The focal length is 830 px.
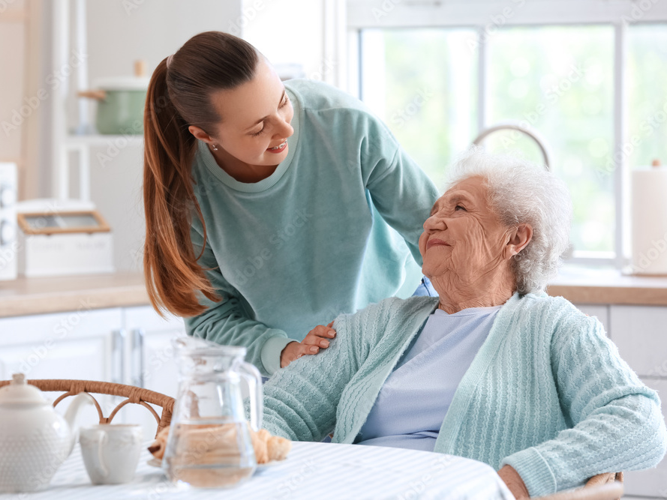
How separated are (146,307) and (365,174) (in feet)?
3.85

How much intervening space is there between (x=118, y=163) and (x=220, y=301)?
1.66 metres

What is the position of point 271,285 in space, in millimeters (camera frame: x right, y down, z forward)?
(-130, 73, 1731)

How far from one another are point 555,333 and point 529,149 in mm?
2211

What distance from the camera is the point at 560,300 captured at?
57.2 inches

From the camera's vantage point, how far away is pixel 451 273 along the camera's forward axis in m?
1.51

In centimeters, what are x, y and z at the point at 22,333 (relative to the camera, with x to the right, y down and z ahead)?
(-85, 23, 229)

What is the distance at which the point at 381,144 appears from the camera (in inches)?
64.1

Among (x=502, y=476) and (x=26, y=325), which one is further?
(x=26, y=325)

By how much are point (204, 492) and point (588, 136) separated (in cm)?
282

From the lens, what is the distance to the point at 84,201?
304 cm

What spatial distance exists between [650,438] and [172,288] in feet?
2.92

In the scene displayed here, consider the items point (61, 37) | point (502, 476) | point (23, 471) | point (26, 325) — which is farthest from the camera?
point (61, 37)

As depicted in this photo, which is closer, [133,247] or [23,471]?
[23,471]

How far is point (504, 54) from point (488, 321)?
2.26 meters

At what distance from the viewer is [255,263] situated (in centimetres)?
170

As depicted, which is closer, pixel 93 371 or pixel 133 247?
pixel 93 371

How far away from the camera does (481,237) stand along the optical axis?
151 cm

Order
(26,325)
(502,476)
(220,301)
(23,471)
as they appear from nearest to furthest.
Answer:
(23,471) → (502,476) → (220,301) → (26,325)

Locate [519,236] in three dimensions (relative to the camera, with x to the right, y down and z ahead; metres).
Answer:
(0.34, -0.02, 1.53)

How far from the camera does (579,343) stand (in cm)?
134

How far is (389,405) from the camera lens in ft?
4.64

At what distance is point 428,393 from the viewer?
54.8 inches
